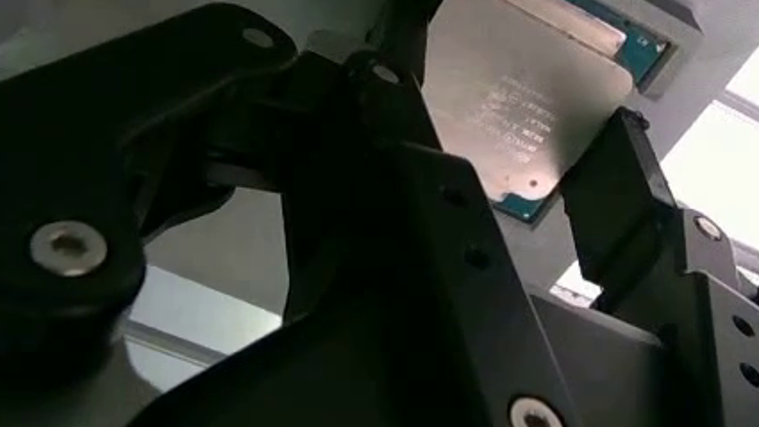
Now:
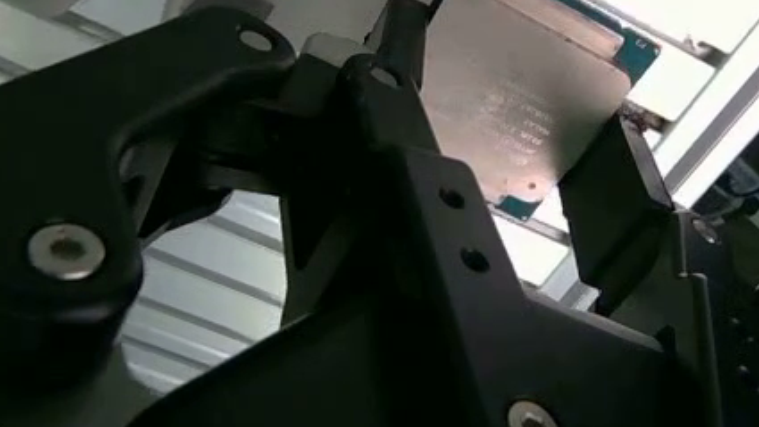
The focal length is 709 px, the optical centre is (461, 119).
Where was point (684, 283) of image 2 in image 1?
on the gripper
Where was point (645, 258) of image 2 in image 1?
on the gripper
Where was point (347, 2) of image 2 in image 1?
[246, 221]
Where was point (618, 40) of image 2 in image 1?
moved
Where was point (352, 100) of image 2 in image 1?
on the gripper
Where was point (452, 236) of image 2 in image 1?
on the gripper
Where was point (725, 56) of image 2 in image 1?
out of view
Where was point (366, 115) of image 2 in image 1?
on the gripper
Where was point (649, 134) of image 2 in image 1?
hidden
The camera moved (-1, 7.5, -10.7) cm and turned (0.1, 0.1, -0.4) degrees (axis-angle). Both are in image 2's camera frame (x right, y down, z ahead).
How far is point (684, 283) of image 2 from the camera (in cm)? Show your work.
In image 1: it moves with the camera, so can't triangulate
Depth ≈ 10.0 cm
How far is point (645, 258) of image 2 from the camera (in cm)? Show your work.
In image 1: it moves with the camera, so can't triangulate
Depth ≈ 12.1 cm
